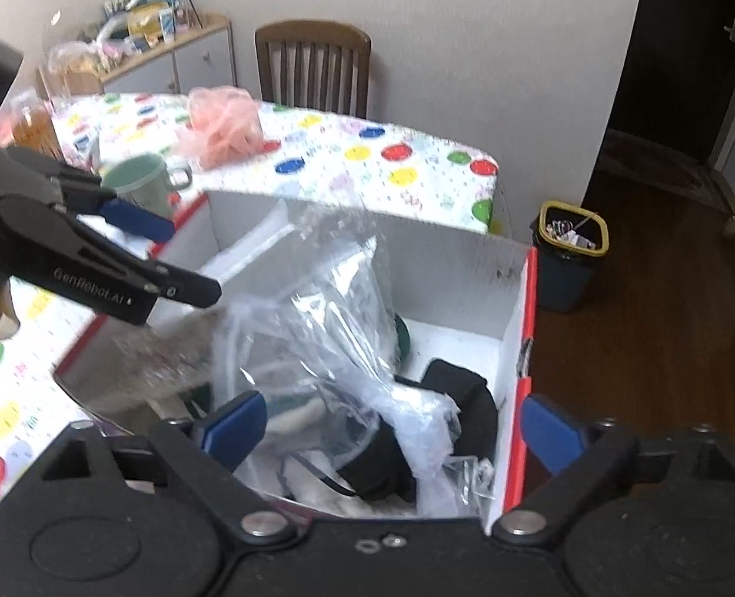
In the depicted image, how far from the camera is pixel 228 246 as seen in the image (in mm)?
388

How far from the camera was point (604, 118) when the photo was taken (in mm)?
1087

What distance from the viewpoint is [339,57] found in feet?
4.008

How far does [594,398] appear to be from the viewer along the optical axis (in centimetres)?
114.0

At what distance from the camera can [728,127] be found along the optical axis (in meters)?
1.932

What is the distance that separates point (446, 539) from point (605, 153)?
2.646m

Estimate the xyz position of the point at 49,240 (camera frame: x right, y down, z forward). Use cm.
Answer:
(-12.9, -2.3, 14.2)

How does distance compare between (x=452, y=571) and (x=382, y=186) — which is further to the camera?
(x=382, y=186)

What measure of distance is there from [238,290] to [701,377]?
5.025 feet

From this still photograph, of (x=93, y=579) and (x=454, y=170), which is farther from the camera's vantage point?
(x=454, y=170)

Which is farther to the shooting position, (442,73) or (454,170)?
(442,73)

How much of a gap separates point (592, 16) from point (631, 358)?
3.480 ft

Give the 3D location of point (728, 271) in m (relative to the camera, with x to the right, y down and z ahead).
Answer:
(1.691, -0.125, 1.544)

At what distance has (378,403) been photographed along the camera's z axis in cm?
21.6

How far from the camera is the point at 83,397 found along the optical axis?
0.236 metres

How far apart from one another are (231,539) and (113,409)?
0.257 m

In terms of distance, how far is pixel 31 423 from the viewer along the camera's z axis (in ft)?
0.989
